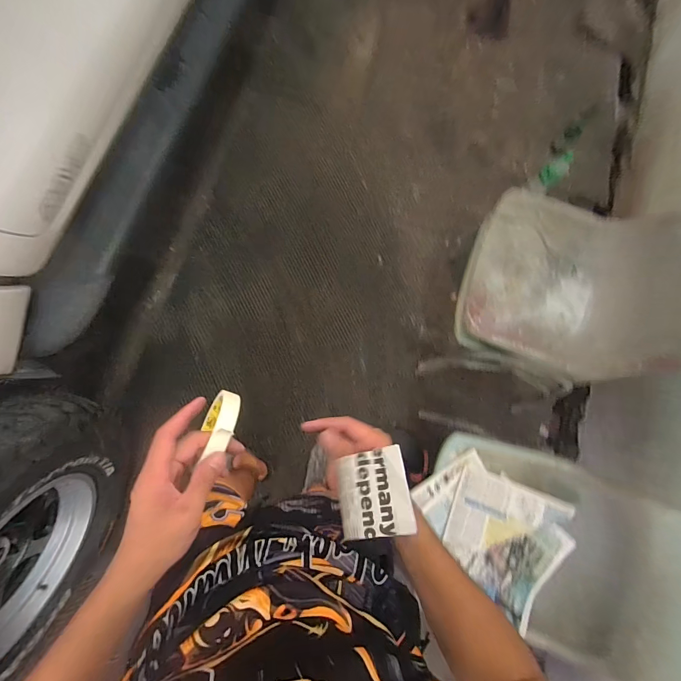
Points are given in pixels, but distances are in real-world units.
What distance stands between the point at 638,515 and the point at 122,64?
4.844ft

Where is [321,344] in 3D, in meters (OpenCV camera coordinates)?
(-0.072, 0.014, 1.347)

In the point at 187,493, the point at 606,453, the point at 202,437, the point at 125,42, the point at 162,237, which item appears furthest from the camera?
the point at 162,237

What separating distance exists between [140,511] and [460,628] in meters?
0.34

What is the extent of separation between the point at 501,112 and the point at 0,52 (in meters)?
1.70

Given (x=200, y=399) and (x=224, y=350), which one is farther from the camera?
(x=224, y=350)

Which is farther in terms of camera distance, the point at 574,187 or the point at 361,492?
the point at 574,187

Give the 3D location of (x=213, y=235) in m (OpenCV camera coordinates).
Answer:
(-0.499, -0.412, 1.387)

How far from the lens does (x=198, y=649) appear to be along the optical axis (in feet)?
1.01

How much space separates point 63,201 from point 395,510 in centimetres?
90.0

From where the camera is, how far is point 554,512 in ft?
2.93

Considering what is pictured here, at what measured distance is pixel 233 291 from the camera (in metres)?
1.37

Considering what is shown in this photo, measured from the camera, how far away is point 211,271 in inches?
54.12

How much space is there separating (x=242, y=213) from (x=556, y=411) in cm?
145.2

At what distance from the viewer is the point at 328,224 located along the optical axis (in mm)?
1405

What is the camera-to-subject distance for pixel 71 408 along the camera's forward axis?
0.86m

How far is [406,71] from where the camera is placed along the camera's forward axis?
1.37 meters

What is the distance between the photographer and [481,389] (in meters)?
1.33

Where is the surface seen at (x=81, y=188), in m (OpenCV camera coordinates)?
(-0.592, -0.346, 0.806)

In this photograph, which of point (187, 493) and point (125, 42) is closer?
point (187, 493)

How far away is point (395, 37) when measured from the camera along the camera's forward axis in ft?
4.48

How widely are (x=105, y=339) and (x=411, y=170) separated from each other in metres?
1.31

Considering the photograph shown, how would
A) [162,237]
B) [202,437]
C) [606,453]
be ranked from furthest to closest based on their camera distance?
[162,237]
[606,453]
[202,437]
